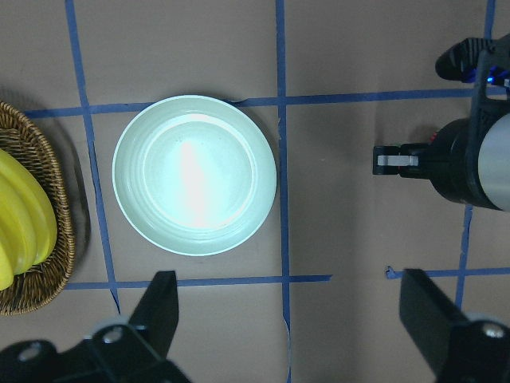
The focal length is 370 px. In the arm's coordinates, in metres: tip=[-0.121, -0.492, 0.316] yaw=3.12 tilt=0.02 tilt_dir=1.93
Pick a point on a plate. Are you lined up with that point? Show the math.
Plate: pixel (194, 169)
Where the gripper would land: (274, 166)
Error right in the image ~ -0.099 m
Error up in the image ~ -0.005 m
Image right, in the arm's axes = (cos(yaw), sin(yaw)) = (cos(3.12), sin(3.12)) = (-1.000, 0.022)
Image up, in the arm's axes = (-sin(yaw), cos(yaw)) = (-0.022, -1.000)
Move = error right * image right + error up * image up = -0.099 * (-1.000, 0.022) + (-0.005) * (-0.022, -1.000) = (0.099, 0.003) m
Goal = tip + move = (-0.121, -0.492) + (0.099, 0.003) = (-0.022, -0.489) m
Distance to move = sqrt(0.099**2 + 0.003**2) = 0.099 m
Lined up (within 0.02 m)? 0.099 >= 0.02, so no
